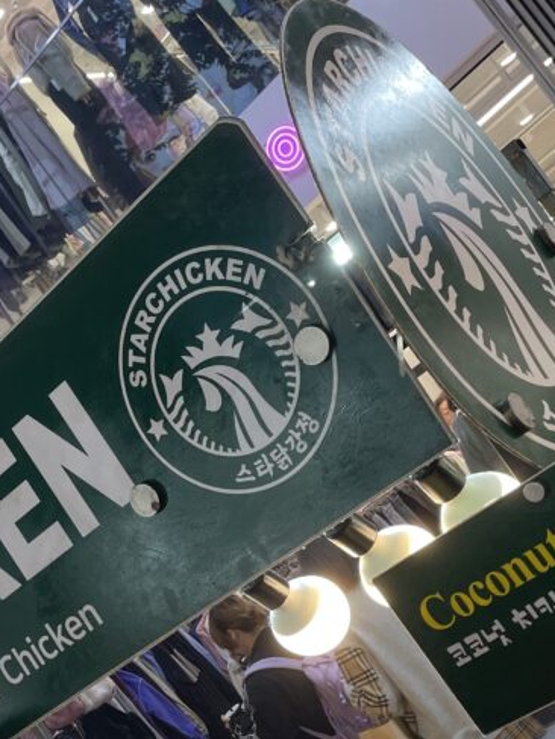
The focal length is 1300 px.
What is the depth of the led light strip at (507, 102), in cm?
593.8
